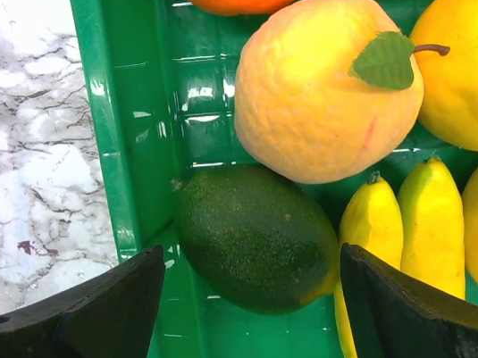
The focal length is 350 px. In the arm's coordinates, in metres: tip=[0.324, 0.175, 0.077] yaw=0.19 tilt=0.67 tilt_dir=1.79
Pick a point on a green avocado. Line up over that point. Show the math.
Green avocado: pixel (253, 236)
Spot straight below the gripper: (253, 253)
Gap right in the image ≈ 0.000 m
Gap up in the image ≈ 0.008 m
Image right, in the arm's axes = (cos(yaw), sin(yaw)) = (cos(0.19), sin(0.19)) = (0.982, 0.189)
Image up, in the arm's axes = (-sin(yaw), cos(yaw)) = (-0.189, 0.982)
Move = gap right × image right + gap up × image up = 0.000 × (0.982, 0.189) + 0.008 × (-0.189, 0.982) = (-0.002, 0.008) m
Target = tip + move = (0.324, 0.175) + (-0.002, 0.008) = (0.322, 0.183) m
Length of the move = √((-0.002)² + 0.008²) = 0.008 m
Lined up to begin with (within 0.02 m)? 0.008 < 0.02, so yes
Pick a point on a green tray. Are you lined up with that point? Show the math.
Green tray: pixel (160, 58)
Spot straight below the gripper: (253, 253)
Gap right in the image ≈ -0.049 m
Gap up in the image ≈ 0.090 m
Image right, in the arm's axes = (cos(yaw), sin(yaw)) = (cos(0.19), sin(0.19)) = (0.982, 0.189)
Image up, in the arm's axes = (-sin(yaw), cos(yaw)) = (-0.189, 0.982)
Move = gap right × image right + gap up × image up = -0.049 × (0.982, 0.189) + 0.090 × (-0.189, 0.982) = (-0.065, 0.079) m
Target = tip + move = (0.324, 0.175) + (-0.065, 0.079) = (0.259, 0.254) m
Length of the move = √((-0.065)² + 0.079²) = 0.102 m
Lined up (within 0.02 m)? 0.102 ≥ 0.02, so no
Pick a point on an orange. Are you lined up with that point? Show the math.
Orange: pixel (311, 120)
Spot straight below the gripper: (253, 253)
Gap right in the image ≈ 0.023 m
Gap up in the image ≈ 0.054 m
Image right, in the arm's axes = (cos(yaw), sin(yaw)) = (cos(0.19), sin(0.19)) = (0.982, 0.189)
Image up, in the arm's axes = (-sin(yaw), cos(yaw)) = (-0.189, 0.982)
Move = gap right × image right + gap up × image up = 0.023 × (0.982, 0.189) + 0.054 × (-0.189, 0.982) = (0.012, 0.057) m
Target = tip + move = (0.324, 0.175) + (0.012, 0.057) = (0.336, 0.232) m
Length of the move = √(0.012² + 0.057²) = 0.058 m
Lined up (within 0.02 m)? 0.058 ≥ 0.02, so no
